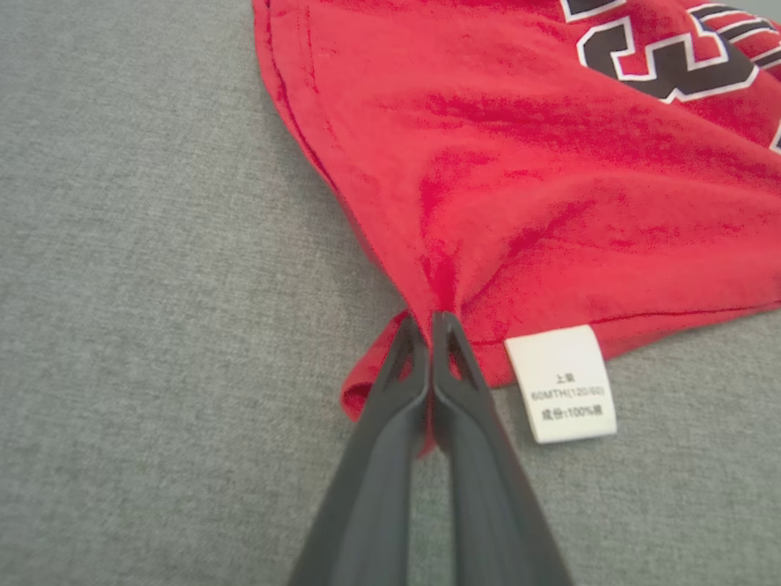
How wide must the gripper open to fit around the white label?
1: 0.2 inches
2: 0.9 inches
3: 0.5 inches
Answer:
2
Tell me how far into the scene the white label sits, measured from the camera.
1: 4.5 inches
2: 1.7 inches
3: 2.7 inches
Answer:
1
